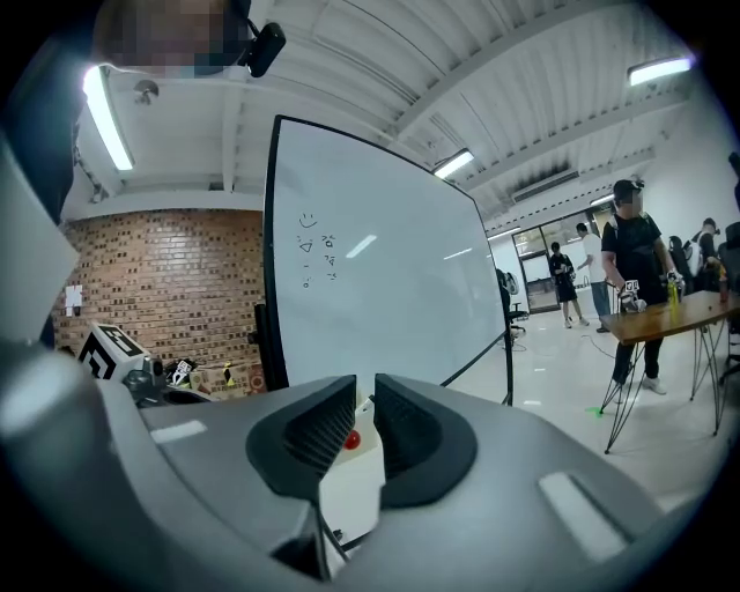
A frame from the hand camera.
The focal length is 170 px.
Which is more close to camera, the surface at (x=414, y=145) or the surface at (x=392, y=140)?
the surface at (x=392, y=140)
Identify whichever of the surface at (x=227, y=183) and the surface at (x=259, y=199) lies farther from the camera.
the surface at (x=259, y=199)
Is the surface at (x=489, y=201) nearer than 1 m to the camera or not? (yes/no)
no
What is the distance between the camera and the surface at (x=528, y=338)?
2.4 m
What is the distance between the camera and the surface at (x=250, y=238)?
1.5 m
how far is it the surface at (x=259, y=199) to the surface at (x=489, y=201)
3.7 m
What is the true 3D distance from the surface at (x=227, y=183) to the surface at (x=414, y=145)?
2.0 m
